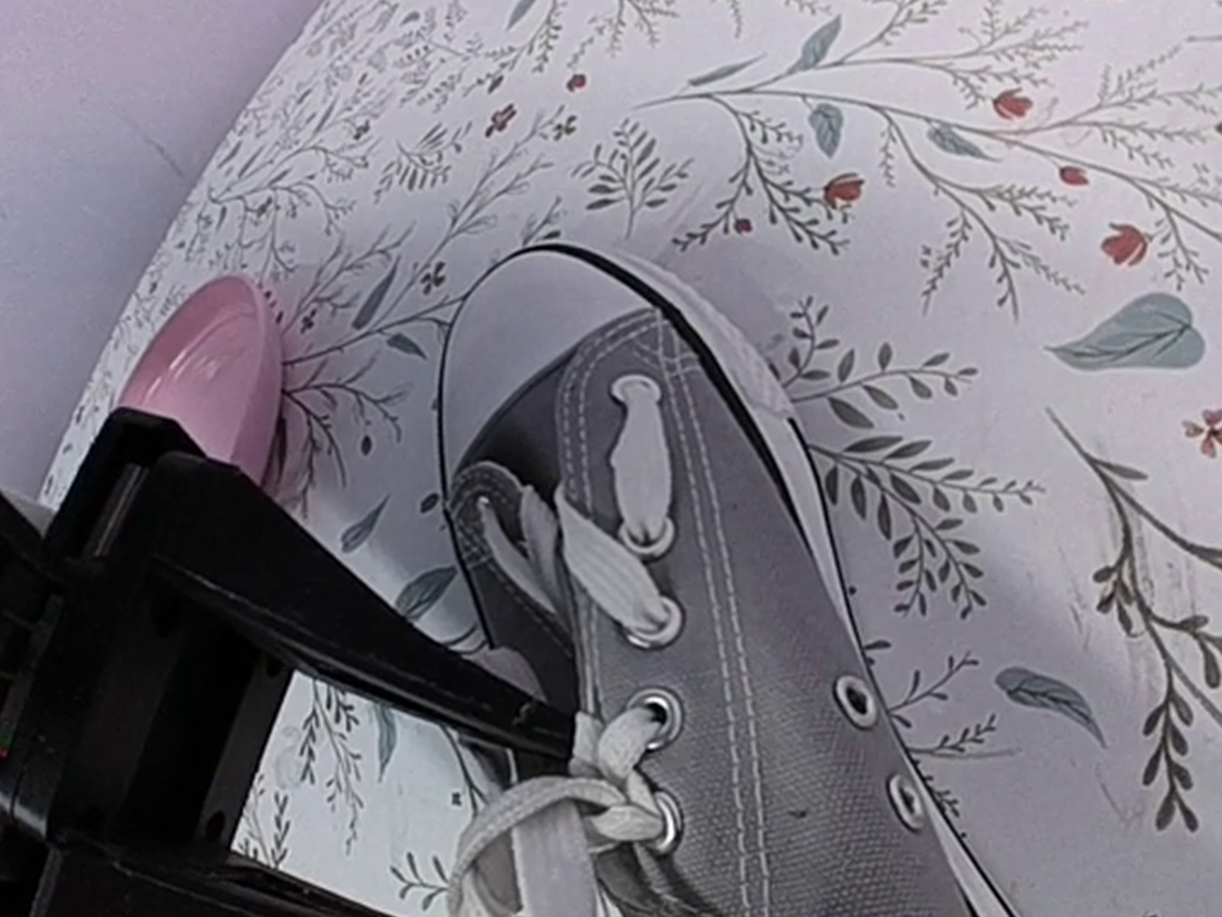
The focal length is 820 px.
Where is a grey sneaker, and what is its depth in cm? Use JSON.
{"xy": [643, 540], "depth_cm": 13.7}
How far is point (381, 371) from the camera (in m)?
0.29
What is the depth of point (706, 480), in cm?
14.1
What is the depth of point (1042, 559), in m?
0.15
